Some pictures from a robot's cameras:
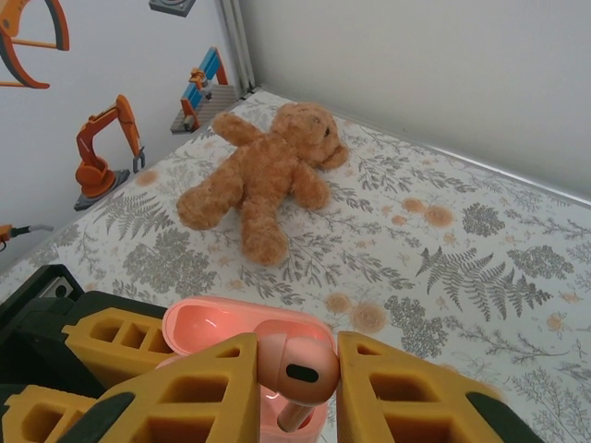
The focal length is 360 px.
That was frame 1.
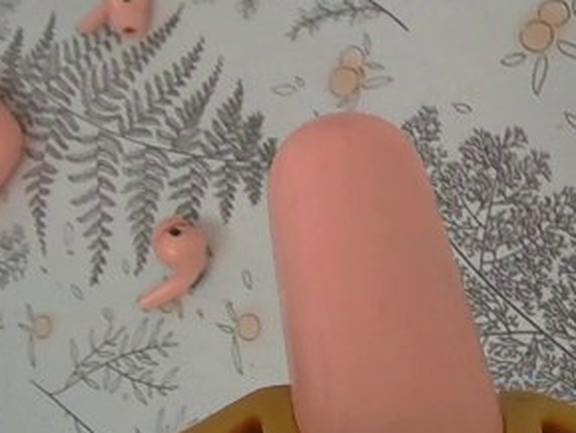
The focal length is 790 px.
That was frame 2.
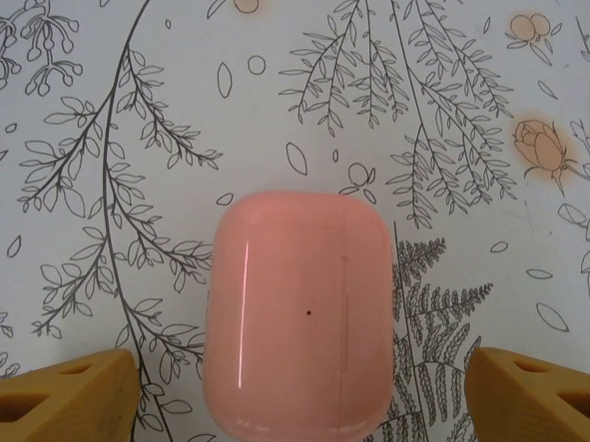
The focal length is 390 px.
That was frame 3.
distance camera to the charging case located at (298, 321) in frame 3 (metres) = 0.087
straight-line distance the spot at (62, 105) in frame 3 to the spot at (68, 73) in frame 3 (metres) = 0.010
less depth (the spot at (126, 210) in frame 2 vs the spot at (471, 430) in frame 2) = spot at (471, 430) in frame 2
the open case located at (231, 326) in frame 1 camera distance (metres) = 0.128
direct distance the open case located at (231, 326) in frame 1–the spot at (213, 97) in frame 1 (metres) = 0.795
